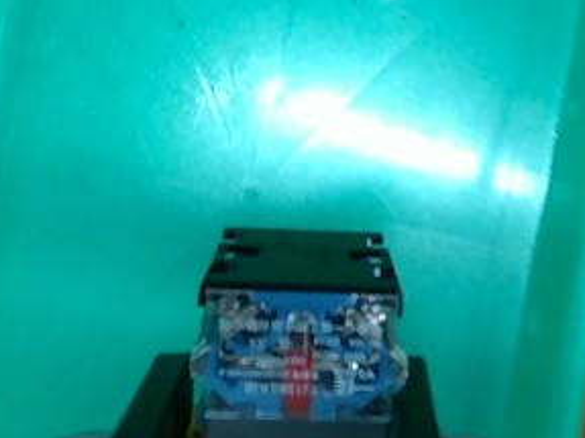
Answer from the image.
Q: Give me the range from the camera to the button at (300, 371). Answer in centimetres. Format: JSON
A: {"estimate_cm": 14.5}
Q: Looking at this photo, what's the depth of the spot at (545, 271), in centimetres? Format: JSON
A: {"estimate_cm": 28.1}
Q: Estimate depth: the spot at (500, 365). Answer in centimetres. Format: JSON
A: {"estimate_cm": 28.9}
